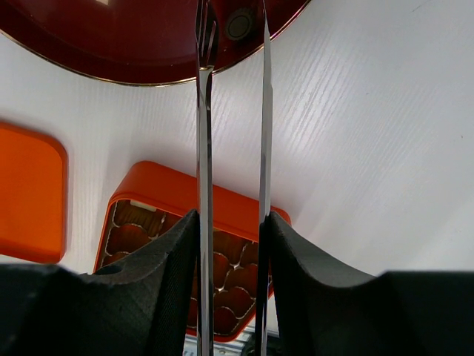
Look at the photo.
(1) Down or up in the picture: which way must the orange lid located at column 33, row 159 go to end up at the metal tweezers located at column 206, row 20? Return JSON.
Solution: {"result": "up"}
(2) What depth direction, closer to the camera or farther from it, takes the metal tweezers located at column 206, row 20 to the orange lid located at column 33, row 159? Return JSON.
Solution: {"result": "farther"}
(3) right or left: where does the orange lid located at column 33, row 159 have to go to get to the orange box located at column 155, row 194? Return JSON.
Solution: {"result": "right"}
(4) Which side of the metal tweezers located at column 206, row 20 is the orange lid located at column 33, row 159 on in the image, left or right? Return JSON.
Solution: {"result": "left"}
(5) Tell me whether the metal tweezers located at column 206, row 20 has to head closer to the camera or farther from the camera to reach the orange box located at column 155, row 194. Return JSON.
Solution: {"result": "farther"}
